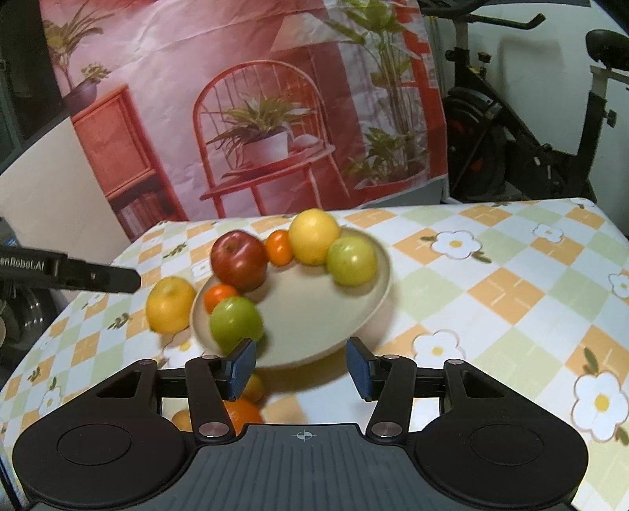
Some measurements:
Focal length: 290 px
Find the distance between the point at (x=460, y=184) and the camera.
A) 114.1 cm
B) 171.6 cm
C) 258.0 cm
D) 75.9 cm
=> A
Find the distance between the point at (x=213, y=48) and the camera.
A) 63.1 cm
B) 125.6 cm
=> A
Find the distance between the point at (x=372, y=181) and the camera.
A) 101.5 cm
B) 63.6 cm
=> A
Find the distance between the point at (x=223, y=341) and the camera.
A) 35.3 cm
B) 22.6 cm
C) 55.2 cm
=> B
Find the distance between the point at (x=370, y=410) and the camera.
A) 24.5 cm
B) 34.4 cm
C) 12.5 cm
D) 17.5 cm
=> D
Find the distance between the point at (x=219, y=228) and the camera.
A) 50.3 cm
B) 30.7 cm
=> A
